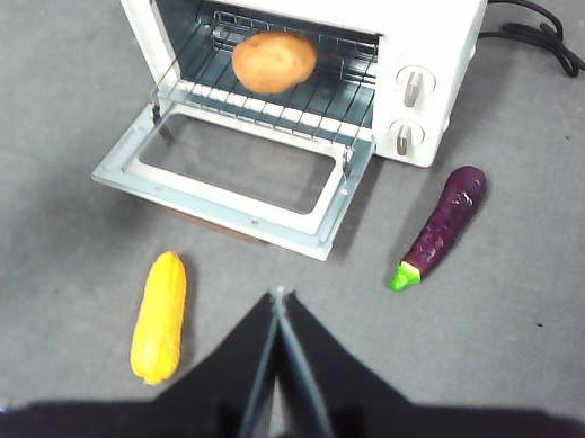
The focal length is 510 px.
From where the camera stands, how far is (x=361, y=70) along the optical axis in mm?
572

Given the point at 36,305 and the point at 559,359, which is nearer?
the point at 559,359

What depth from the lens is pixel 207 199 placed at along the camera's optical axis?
0.562 metres

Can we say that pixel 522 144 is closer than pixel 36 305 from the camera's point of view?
No

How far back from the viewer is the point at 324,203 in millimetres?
542

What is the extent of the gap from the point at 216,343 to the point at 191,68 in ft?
1.132

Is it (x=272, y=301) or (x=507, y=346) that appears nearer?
(x=272, y=301)

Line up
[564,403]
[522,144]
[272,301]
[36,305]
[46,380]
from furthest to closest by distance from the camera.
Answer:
[522,144] > [36,305] > [46,380] > [564,403] > [272,301]

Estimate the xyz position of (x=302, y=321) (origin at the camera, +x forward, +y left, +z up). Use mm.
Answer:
(111, -2, -22)

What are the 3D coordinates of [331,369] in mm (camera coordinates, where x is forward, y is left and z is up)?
(90, -7, -27)

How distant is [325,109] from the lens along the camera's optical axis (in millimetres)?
571

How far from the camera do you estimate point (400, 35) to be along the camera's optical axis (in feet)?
1.447

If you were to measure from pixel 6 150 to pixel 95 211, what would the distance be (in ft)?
0.570

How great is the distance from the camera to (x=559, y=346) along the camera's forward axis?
49.7 centimetres

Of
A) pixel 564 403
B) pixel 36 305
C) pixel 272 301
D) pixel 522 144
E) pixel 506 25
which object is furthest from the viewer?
pixel 506 25

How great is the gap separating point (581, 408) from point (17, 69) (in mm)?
828

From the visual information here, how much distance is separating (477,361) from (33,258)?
1.620 ft

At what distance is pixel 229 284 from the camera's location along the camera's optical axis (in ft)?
1.821

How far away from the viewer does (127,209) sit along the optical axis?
613 mm

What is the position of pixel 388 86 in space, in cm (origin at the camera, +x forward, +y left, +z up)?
(49.6, -9.4, 13.0)

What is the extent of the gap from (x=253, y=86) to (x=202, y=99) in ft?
0.362

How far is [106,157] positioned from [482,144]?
0.457 meters

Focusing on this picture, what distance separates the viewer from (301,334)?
10.4 centimetres
